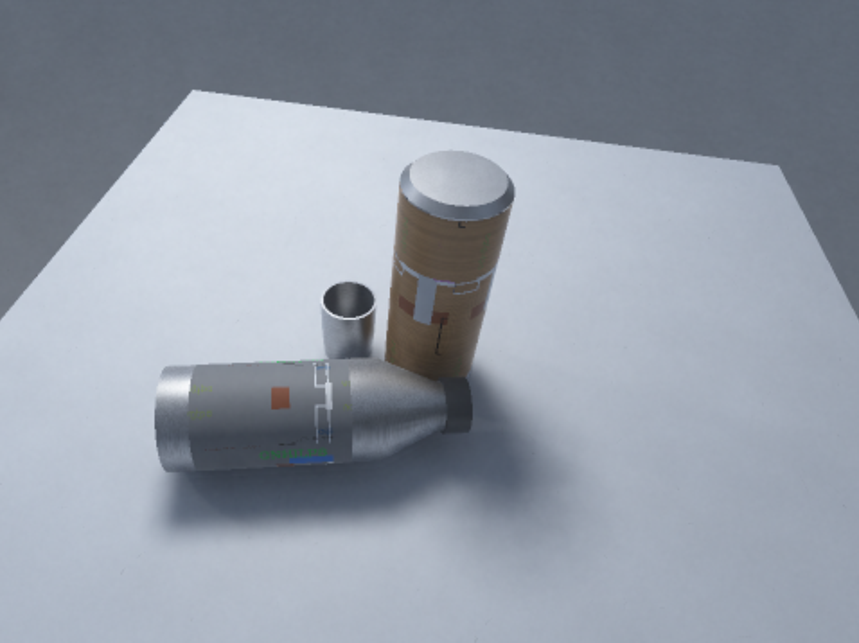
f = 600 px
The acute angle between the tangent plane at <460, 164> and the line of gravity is 90 degrees.
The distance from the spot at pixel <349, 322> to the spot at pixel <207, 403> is 93 millimetres.
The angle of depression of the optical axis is 46 degrees.
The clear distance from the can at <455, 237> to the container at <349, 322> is 8 millimetres.
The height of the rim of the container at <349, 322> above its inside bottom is 39 millimetres.
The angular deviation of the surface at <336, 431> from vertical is 32 degrees.
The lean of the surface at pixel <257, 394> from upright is 76 degrees.
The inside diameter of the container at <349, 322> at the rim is 30 millimetres.
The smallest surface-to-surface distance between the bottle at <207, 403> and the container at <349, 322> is 24 millimetres.
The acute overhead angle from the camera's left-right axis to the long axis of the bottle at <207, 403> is 9 degrees.
